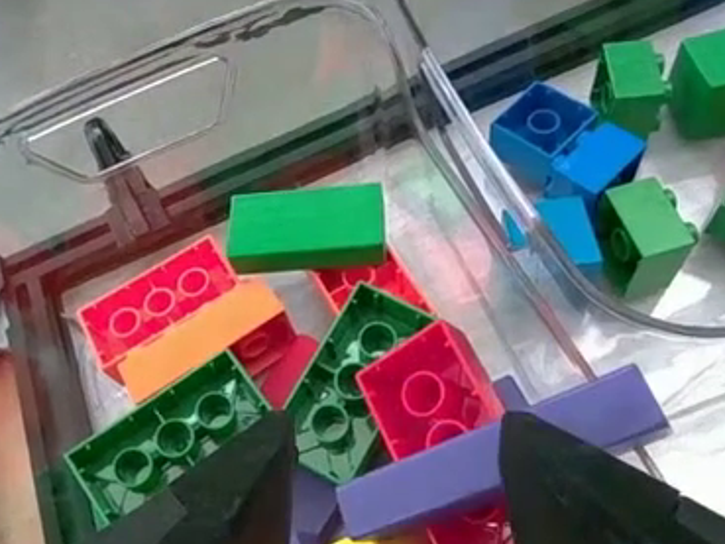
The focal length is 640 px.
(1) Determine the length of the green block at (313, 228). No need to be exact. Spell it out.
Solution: six centimetres
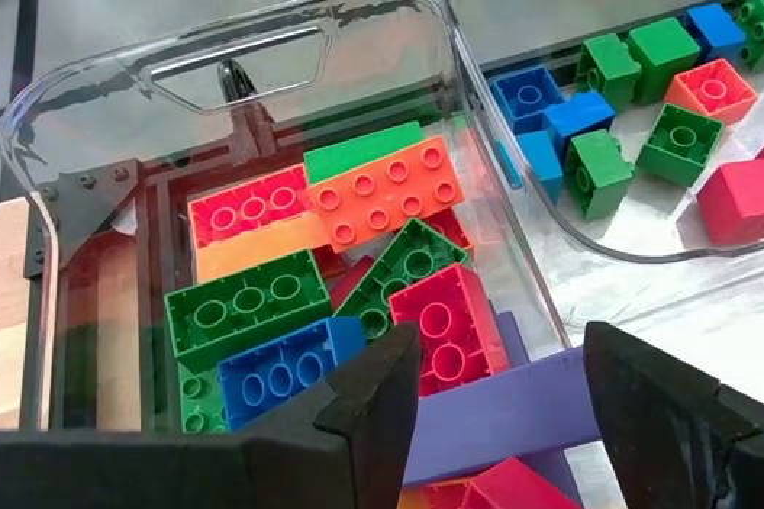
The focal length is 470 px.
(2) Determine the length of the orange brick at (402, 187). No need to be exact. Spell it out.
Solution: six centimetres
